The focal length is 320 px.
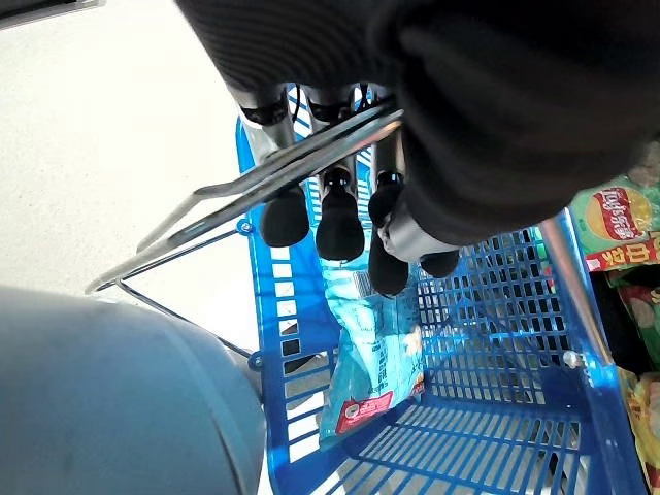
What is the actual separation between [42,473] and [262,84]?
14.7cm

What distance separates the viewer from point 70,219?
63.8 cm

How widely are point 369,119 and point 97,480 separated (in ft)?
0.533

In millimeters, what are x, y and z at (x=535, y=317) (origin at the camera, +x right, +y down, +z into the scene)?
(207, 54, 339)

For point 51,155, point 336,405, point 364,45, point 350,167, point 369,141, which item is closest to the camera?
point 364,45

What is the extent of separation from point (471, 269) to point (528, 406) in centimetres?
15.6

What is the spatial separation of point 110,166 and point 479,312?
2.468ft

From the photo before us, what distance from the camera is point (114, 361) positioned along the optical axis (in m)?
0.150

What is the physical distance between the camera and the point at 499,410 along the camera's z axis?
1.147ft

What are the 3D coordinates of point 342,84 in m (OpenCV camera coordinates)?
(0.001, -0.043, 0.076)

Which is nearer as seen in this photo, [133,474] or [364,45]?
[364,45]

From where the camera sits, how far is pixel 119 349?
15.5cm

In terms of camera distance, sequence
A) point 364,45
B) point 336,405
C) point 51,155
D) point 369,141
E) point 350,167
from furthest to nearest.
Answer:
1. point 51,155
2. point 336,405
3. point 350,167
4. point 369,141
5. point 364,45

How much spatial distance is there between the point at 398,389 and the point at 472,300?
0.134 m

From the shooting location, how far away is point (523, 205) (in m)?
0.063

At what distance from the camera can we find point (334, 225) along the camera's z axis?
5.27 inches

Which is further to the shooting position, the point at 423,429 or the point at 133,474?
the point at 423,429

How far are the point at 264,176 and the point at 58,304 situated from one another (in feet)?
0.422

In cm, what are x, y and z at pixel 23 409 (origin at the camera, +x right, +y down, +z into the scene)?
(-11.1, 5.1, 11.3)

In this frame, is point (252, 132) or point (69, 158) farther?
point (69, 158)

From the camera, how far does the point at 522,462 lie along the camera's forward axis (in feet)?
0.902

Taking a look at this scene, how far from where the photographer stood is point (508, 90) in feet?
0.151

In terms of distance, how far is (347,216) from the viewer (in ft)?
0.445
